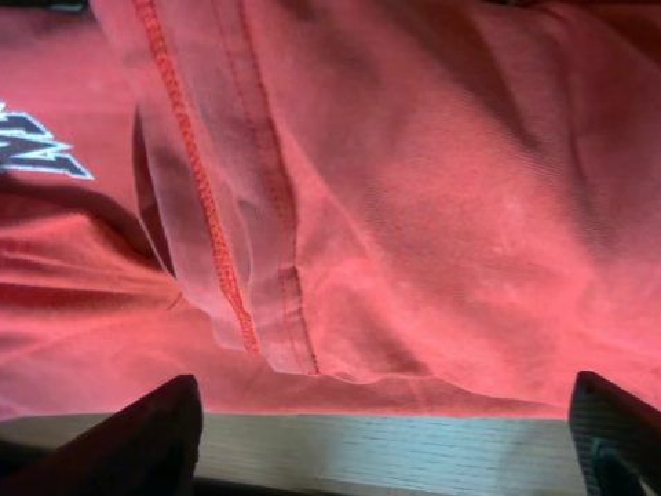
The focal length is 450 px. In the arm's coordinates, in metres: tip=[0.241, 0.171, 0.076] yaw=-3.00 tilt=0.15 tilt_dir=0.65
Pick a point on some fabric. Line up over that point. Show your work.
Fabric: at (361, 207)
Spot straight below the gripper: (408, 266)
Error right in the image: about -0.015 m
Error up in the image: about 0.019 m
Image right, in the arm's axes = (cos(yaw), sin(yaw)) = (cos(-3.00), sin(-3.00)) = (-0.990, -0.141)
Image up, in the arm's axes = (-sin(yaw), cos(yaw)) = (0.141, -0.990)
Move = error right * image right + error up * image up = -0.015 * (-0.990, -0.141) + 0.019 * (0.141, -0.990) = (0.018, -0.017) m
Target = tip + move = (0.241, 0.171) + (0.018, -0.017) = (0.259, 0.154) m
Length of the move = sqrt(0.018^2 + (-0.017)^2) = 0.025 m
Lined up to begin with (within 0.02 m)? 0.025 >= 0.02, so no
